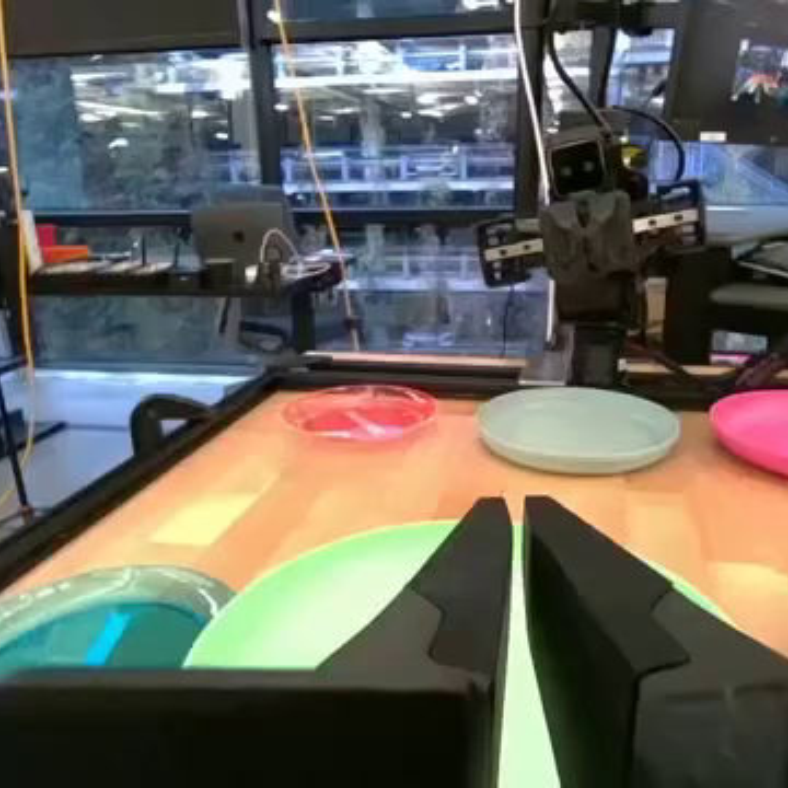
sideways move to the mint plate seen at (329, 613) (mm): left by 71
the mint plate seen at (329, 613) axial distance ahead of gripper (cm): 21
